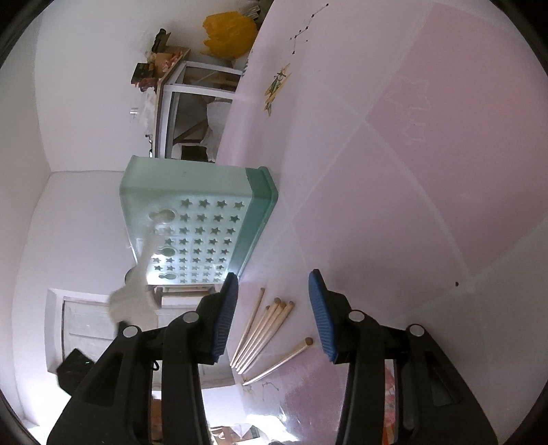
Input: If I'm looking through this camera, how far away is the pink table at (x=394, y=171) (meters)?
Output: It's 0.084 meters away.
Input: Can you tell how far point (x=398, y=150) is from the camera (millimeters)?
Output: About 80 millimeters from the camera.
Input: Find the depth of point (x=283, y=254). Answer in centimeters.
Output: Its depth is about 18.0 centimeters.
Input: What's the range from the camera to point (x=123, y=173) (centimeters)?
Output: Depth: 216.7 centimeters.
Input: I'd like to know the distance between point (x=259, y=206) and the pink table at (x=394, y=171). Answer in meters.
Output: It's about 0.132 meters.
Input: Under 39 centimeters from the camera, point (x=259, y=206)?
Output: yes
